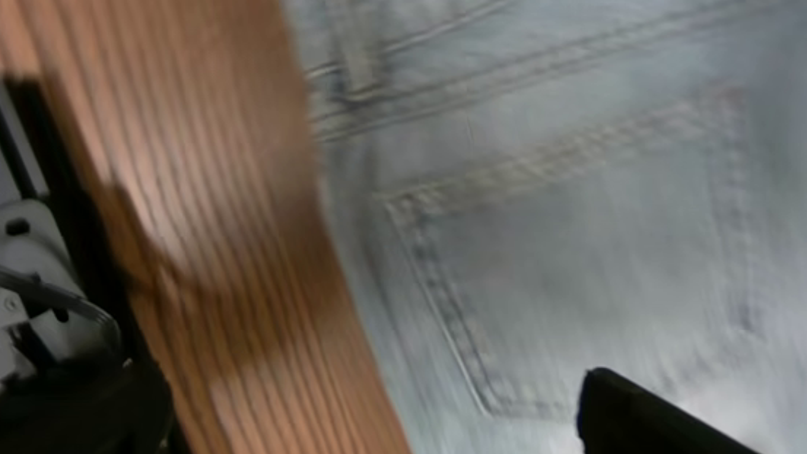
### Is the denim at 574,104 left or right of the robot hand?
right

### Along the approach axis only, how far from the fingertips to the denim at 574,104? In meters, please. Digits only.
0.122

